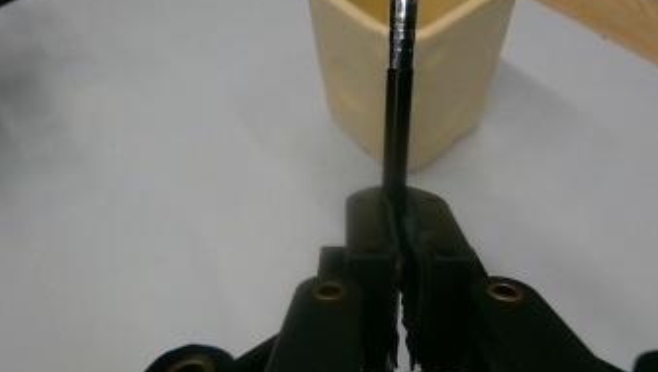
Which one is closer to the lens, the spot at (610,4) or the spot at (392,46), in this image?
The spot at (392,46).
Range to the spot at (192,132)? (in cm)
31.2 cm.
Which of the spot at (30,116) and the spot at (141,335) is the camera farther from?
The spot at (30,116).
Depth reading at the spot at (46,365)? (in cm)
23.7 cm.
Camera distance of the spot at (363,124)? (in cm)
25.1 cm.
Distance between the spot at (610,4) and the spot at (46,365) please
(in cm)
48.6 cm.
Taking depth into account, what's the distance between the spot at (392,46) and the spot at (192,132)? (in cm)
24.3 cm.
